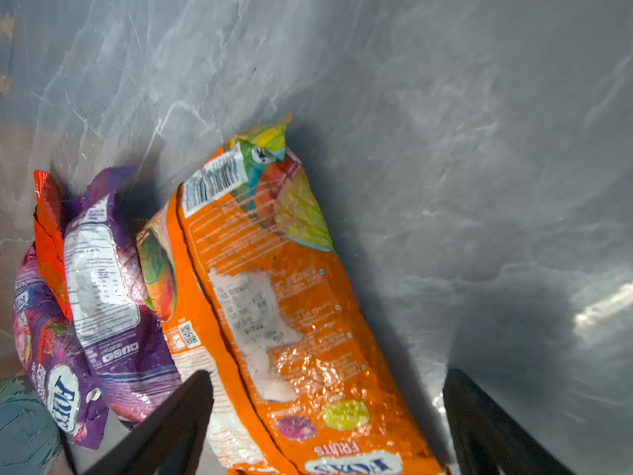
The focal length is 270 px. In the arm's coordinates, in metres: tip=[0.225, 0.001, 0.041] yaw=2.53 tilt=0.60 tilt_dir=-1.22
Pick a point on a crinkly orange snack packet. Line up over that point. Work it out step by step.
Crinkly orange snack packet: at (284, 309)
Spot straight below the gripper: (330, 374)
Error right in the image ≈ -0.018 m
Error up in the image ≈ 0.022 m
Image right, in the arm's axes = (cos(yaw), sin(yaw)) = (cos(2.53), sin(2.53)) = (-0.819, 0.574)
Image up, in the arm's axes = (-sin(yaw), cos(yaw)) = (-0.574, -0.819)
Move = error right · image right + error up · image up = -0.018 · (-0.819, 0.574) + 0.022 · (-0.574, -0.819) = (0.002, -0.028) m
Target = tip + move = (0.225, 0.001) + (0.002, -0.028) = (0.227, -0.027) m
Distance to move = √(0.002² + (-0.028)²) = 0.028 m
Already lined up (within 0.02 m)? 0.028 ≥ 0.02, so no
